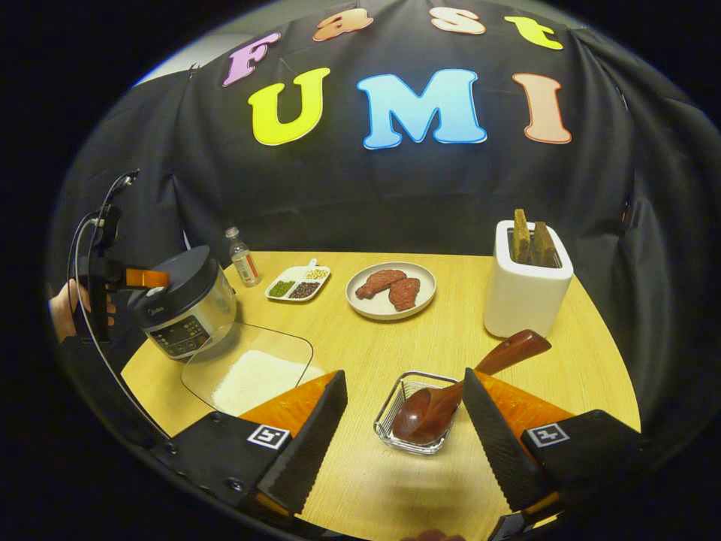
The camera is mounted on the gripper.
Tell me how far into the scene the spot at (508, 272) sits, measured from the camera. [metres]
=> I'd say 0.282 m.
Assess if the spot at (501, 232) is at a larger distance from the camera than the spot at (300, 283). (Y/N)
=> N
Give the depth of the spot at (269, 264) relative to the camera. [metres]
=> 0.813 m from the camera.
What's the z-distance of the spot at (447, 399) from the camera? [metres]
=> It's 0.175 m away.
How far into the scene is the spot at (536, 185), counting from the camera? [metres]
=> Maybe 0.524 m.
Camera distance of the spot at (345, 247)? [metres]
=> Roughly 0.805 m from the viewpoint.
